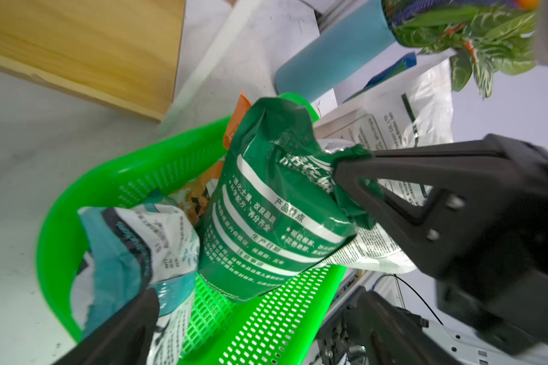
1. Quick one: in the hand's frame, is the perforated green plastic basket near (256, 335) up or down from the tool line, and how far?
Down 196 mm.
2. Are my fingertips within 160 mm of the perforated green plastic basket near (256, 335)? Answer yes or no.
No.
